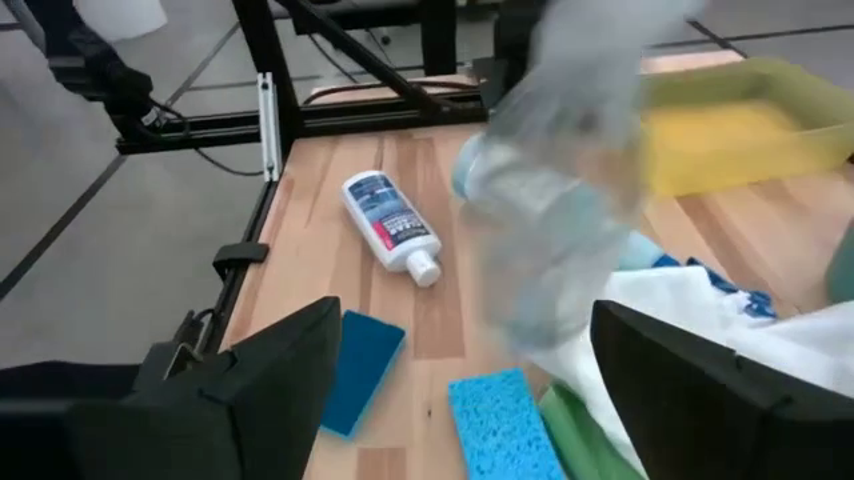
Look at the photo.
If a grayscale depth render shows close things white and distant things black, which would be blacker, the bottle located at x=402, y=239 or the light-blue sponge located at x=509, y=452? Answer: the bottle
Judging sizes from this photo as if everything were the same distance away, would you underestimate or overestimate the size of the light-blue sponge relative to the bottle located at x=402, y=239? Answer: overestimate
